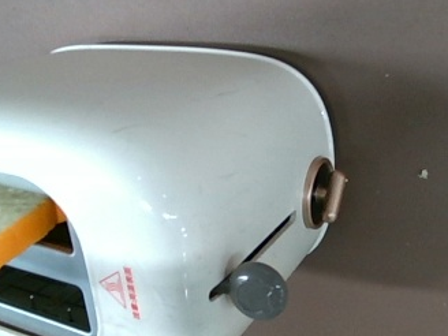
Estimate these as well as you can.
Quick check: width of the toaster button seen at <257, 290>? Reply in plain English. Best guess: 0.026 m.
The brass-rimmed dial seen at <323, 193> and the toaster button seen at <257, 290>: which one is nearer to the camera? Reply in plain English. The toaster button is in front.
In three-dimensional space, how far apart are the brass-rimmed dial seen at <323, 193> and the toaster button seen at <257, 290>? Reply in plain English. Around 0.100 m, point to point.
